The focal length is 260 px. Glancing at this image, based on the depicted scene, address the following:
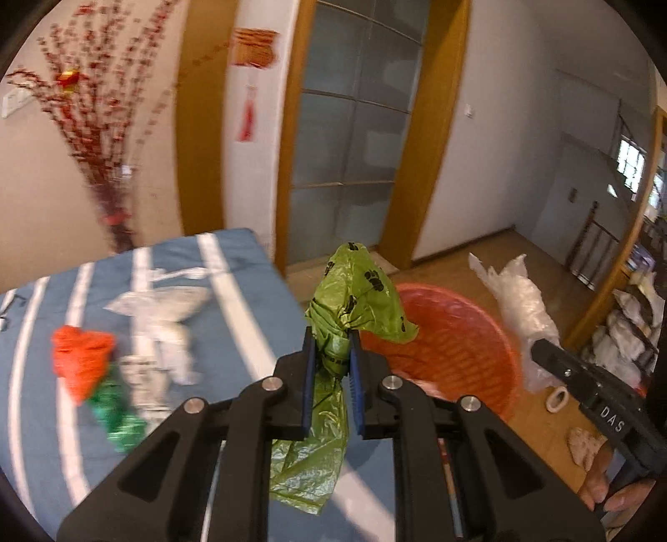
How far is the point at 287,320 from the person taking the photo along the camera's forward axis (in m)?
0.320

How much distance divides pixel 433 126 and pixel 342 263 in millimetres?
1531

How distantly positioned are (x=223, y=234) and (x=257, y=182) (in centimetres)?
46.0

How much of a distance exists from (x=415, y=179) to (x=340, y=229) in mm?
590

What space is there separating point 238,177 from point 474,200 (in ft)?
6.301

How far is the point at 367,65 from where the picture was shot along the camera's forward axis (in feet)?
3.383

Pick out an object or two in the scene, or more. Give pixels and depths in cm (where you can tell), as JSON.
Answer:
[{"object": "orange bag", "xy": [81, 359]}, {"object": "blue striped bed", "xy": [234, 309], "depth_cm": 32.0}, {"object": "green shiny wrapper", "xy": [116, 413]}]

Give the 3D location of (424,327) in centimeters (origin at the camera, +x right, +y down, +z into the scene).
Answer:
(17.7, 10.4, 46.0)

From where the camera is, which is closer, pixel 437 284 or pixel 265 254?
pixel 265 254

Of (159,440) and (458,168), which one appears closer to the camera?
(159,440)

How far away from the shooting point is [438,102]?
1161 millimetres

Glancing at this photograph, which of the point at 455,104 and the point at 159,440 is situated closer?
the point at 159,440

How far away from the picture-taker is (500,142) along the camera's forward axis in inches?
65.25

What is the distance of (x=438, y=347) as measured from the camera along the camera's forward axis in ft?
1.520

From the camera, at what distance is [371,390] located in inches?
2.95

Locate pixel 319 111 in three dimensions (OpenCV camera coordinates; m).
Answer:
(-0.058, -0.799, 1.094)

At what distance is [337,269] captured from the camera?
0.133 metres

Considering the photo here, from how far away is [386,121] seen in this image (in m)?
1.324
